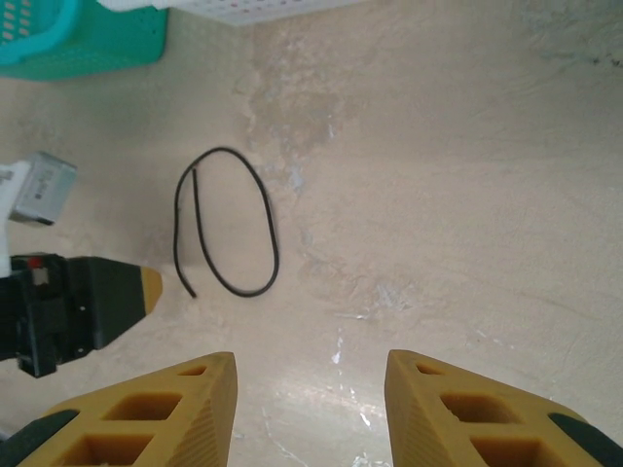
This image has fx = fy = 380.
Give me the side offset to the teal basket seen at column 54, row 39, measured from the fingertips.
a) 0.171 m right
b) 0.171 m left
b
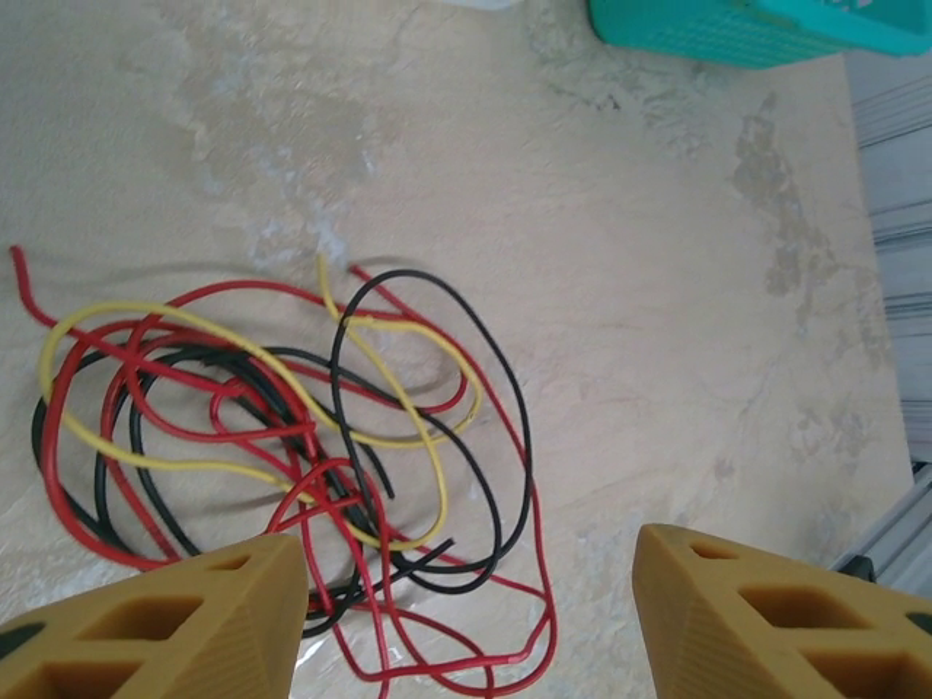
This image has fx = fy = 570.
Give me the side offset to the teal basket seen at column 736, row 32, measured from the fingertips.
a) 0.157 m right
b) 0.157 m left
a
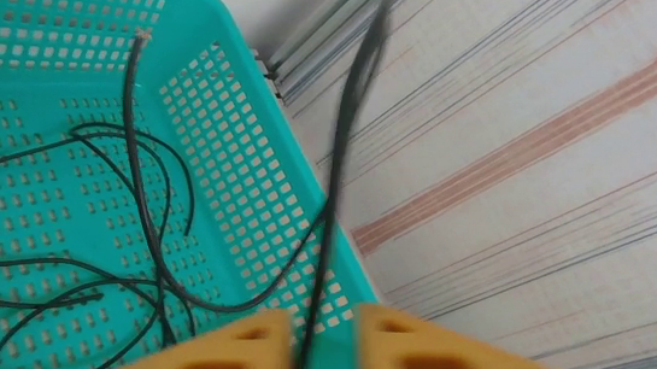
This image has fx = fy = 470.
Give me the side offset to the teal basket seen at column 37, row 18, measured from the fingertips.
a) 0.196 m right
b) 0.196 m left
b
